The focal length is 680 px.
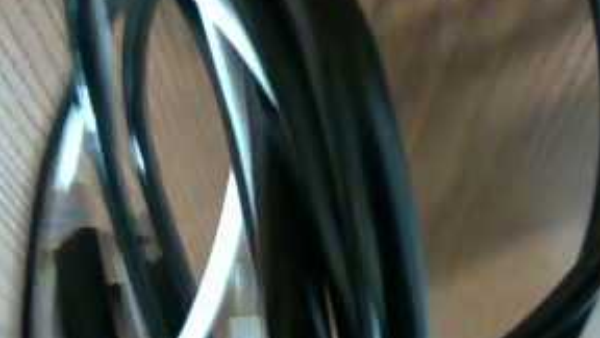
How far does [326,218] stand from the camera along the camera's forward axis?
6.9 centimetres

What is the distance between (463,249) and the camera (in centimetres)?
36.4

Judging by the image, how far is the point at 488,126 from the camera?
0.256 metres

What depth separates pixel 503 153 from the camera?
0.902 feet

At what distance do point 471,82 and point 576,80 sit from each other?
0.131 feet

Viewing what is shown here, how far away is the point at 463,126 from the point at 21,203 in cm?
17.2

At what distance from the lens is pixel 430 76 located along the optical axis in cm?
22.4

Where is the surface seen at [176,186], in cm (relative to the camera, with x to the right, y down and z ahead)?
(-4.7, 0.7, 26.8)

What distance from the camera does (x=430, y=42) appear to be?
0.688ft

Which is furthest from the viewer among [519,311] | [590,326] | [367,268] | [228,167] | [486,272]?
[590,326]

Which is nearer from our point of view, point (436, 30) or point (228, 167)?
point (436, 30)

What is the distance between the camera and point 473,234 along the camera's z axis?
13.71 inches

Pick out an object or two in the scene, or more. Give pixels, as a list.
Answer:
- black cable (323, 99)

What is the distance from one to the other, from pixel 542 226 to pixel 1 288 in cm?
27.3

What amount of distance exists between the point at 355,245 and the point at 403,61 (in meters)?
0.157

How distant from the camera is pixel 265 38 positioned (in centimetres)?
7.2

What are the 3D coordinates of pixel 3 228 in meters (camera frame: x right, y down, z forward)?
(-0.119, 0.024, 0.286)

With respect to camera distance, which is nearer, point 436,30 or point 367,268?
point 367,268
